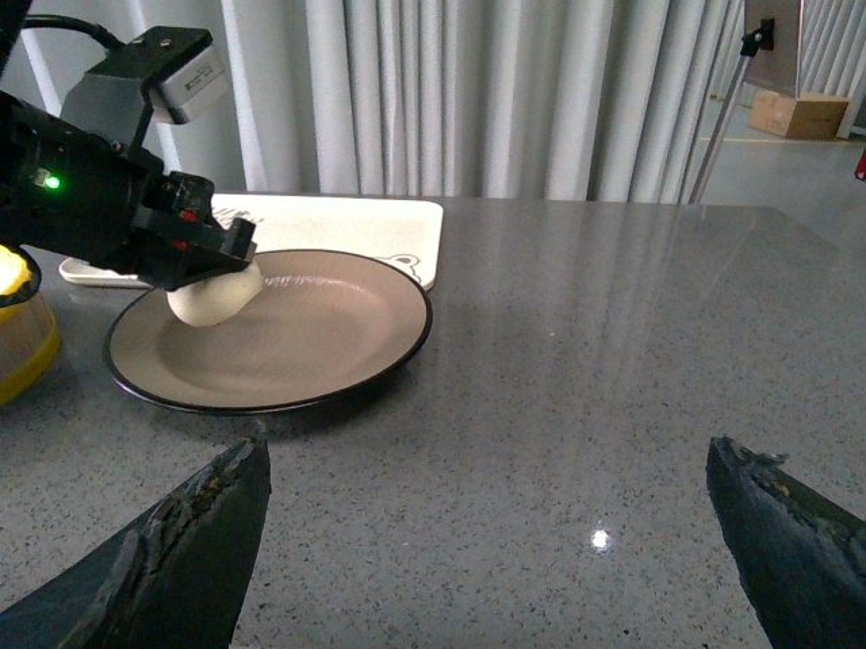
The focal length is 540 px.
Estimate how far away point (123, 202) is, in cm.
27.4
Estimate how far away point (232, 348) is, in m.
0.40
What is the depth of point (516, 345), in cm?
44.8
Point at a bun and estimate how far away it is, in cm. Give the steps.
Pixel: (213, 298)
Opposite edges: (175, 313), (262, 283)
Span in pixels = √((262 - 175)² + (313 - 283)²) = 92 px
Physical span ≈ 5.9 cm
Distance from the camera = focal length × physical span / span in pixels = 540 × 5.9 / 92 = 34.6 cm
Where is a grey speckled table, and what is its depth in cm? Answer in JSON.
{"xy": [609, 350], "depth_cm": 44.4}
